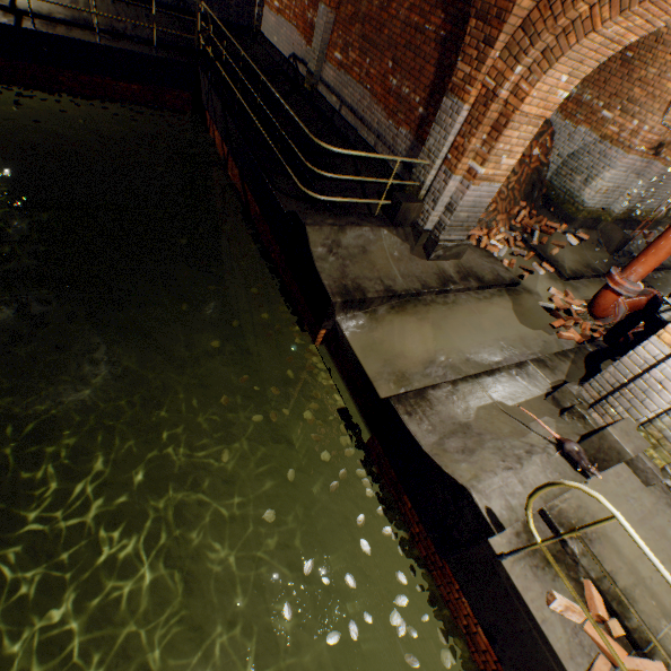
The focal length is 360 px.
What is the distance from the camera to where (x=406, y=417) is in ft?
13.7

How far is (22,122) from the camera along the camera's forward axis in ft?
30.1

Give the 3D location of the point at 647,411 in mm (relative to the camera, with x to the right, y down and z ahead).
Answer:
(3421, 840, 4018)

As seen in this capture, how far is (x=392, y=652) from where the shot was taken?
5200 millimetres

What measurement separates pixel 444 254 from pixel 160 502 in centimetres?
745

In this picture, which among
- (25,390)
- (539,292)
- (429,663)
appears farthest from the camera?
(25,390)

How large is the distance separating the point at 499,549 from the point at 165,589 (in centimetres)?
611

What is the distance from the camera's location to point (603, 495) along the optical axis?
396cm

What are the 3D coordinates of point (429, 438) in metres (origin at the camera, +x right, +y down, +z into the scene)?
(1.04, 1.15, 4.03)

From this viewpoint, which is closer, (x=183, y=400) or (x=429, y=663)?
(x=429, y=663)

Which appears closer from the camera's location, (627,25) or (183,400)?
(627,25)

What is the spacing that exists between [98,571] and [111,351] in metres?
5.01

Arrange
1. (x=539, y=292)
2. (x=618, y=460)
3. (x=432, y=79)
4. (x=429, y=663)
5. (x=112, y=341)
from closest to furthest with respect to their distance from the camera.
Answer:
(x=618, y=460), (x=429, y=663), (x=432, y=79), (x=539, y=292), (x=112, y=341)

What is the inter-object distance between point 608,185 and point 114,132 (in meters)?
13.0

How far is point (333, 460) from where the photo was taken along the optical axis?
646cm

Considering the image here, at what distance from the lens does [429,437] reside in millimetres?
4039

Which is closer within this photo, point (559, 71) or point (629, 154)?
point (559, 71)

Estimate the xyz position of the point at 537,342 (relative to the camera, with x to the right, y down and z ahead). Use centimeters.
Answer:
(347, 13, 629)

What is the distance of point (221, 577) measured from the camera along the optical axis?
22.0 ft

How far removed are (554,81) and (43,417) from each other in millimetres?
10870

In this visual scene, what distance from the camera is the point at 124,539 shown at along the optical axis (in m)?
6.85

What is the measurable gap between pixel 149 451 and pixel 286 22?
38.5 feet

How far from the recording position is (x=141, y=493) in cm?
735
